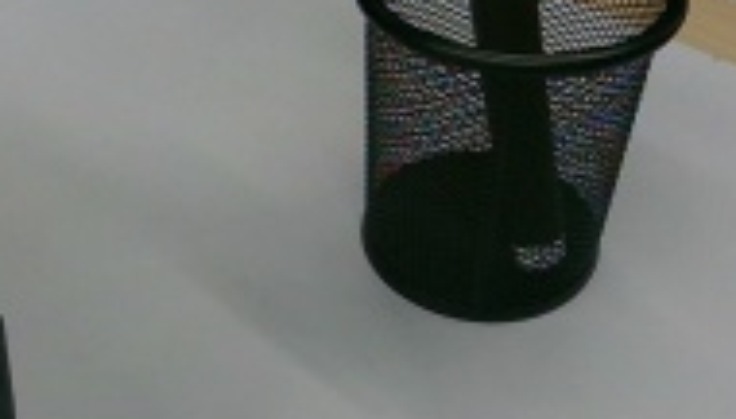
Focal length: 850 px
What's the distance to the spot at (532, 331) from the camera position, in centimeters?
Approx. 27.0 centimeters.
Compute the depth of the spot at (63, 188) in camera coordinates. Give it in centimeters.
Approx. 32.2 centimeters.
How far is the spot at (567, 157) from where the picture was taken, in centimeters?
Approx. 23.6 centimeters.
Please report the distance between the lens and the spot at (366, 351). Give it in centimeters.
Approx. 26.4 centimeters.
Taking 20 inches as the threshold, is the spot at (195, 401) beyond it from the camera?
No.
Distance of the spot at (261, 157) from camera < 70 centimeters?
Yes.
